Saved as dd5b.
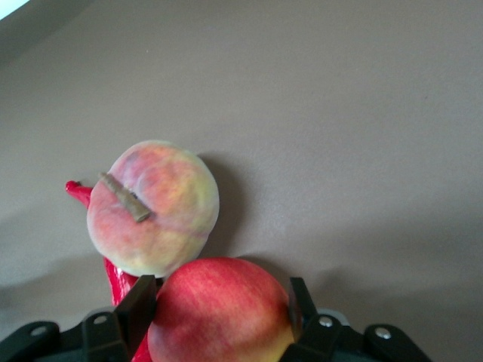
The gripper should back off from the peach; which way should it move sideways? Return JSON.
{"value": "right"}
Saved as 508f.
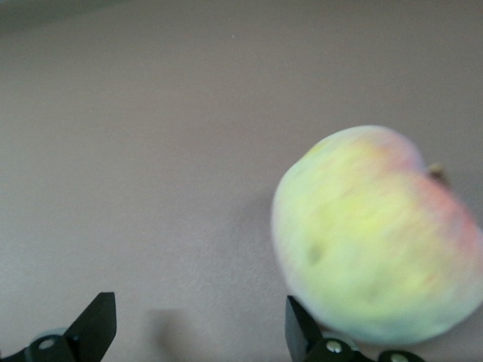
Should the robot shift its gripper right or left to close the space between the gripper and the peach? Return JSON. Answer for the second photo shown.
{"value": "right"}
